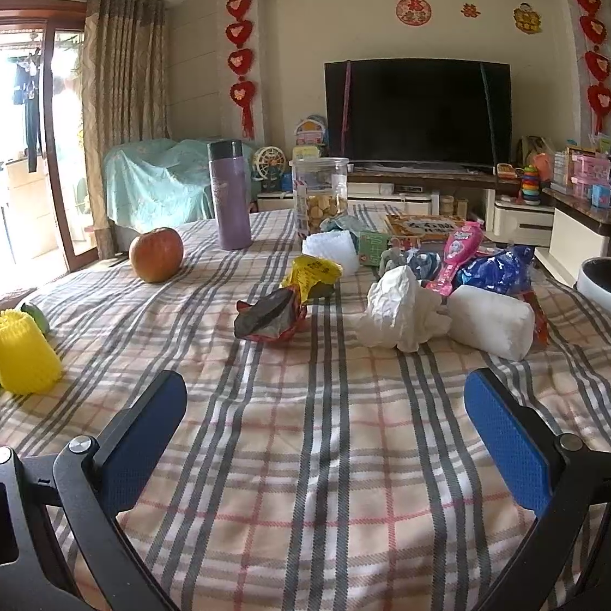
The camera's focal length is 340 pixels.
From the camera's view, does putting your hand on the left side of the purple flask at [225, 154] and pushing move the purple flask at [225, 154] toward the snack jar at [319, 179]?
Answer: yes
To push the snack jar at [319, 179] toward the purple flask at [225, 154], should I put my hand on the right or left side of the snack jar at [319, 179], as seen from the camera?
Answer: right
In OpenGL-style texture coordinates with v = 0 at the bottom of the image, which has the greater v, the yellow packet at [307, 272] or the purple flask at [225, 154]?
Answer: the purple flask
